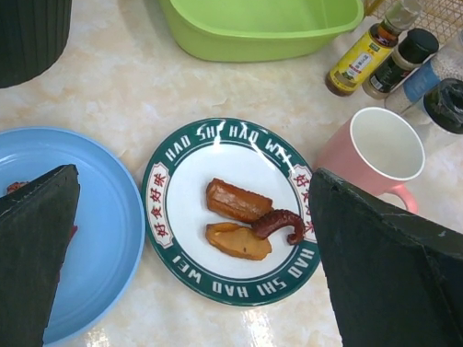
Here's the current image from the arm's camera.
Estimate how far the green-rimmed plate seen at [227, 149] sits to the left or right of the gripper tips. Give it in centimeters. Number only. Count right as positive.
+4.3

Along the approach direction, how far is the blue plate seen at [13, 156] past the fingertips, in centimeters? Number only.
14.7

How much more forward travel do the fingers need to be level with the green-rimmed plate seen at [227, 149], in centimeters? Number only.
19.2

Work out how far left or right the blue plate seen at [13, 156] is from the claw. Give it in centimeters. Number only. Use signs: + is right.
-17.4

